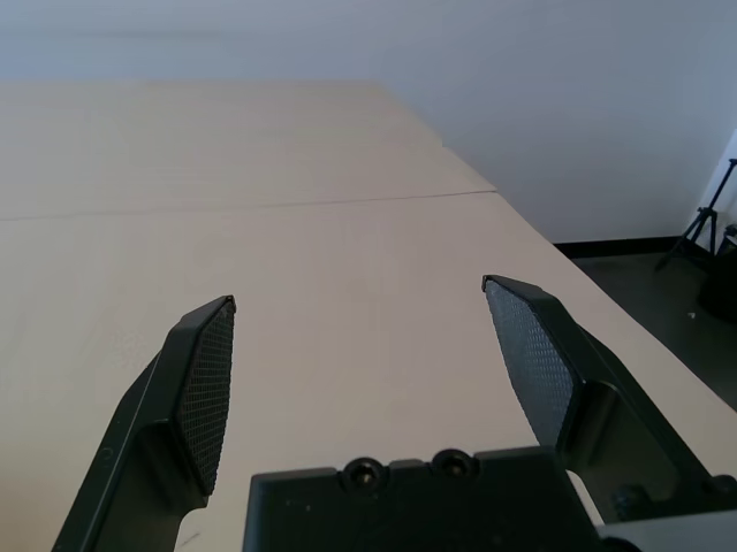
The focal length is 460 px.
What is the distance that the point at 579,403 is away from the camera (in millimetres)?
85

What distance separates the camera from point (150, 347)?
288mm

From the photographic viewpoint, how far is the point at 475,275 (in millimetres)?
402
